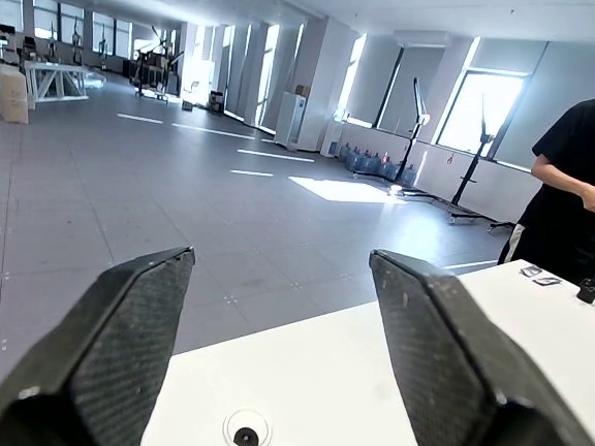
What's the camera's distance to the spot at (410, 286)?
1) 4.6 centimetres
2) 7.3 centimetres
2
